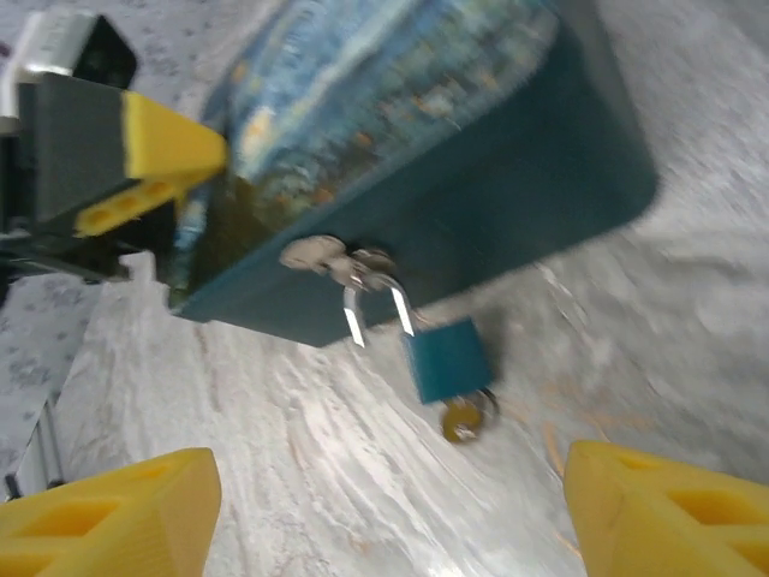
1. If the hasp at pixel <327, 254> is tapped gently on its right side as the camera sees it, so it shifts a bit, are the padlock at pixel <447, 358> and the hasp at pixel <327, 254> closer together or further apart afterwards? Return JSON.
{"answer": "further apart"}
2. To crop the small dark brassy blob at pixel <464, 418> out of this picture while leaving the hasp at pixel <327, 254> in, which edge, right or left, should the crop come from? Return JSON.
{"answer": "right"}
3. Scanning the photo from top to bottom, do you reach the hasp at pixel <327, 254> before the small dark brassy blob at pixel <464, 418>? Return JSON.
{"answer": "yes"}
